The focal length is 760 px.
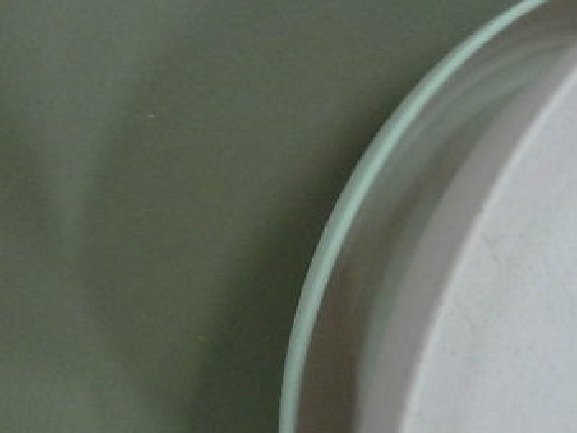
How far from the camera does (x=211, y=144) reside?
196 mm

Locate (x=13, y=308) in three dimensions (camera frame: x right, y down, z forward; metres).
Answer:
(-0.065, 0.022, 0.187)

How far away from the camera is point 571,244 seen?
22.7 cm

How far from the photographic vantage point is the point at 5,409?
192mm

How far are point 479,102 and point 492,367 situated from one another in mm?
76

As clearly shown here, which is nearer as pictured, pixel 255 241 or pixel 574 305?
pixel 255 241

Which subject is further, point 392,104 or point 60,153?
point 392,104

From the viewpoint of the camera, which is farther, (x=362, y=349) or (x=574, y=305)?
(x=574, y=305)

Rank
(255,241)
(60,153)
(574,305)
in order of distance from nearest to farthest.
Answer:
(60,153), (255,241), (574,305)

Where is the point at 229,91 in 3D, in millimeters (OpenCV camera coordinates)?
(-15, -32, 195)

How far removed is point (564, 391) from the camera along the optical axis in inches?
9.35

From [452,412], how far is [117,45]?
13.5 centimetres

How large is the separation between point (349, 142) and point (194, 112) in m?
0.045

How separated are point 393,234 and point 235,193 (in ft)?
0.142

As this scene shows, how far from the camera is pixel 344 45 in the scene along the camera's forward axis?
20.4 cm

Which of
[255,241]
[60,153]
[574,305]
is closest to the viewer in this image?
[60,153]

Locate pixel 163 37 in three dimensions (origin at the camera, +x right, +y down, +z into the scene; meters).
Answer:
(-0.030, -0.044, 0.185)

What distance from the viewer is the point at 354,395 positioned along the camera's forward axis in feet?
0.658

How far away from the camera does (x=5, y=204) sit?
18.1 centimetres

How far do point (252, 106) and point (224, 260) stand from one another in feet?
0.137

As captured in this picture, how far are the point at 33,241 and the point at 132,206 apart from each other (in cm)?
2.4

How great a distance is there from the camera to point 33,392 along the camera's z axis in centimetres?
19.4

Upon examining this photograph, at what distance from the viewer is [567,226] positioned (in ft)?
0.738
